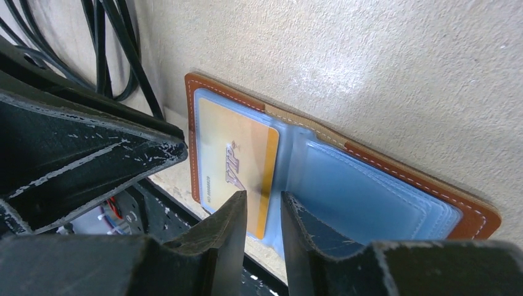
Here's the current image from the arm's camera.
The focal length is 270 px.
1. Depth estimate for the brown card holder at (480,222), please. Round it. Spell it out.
Nine centimetres
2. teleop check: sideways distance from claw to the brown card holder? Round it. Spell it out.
Eight centimetres right
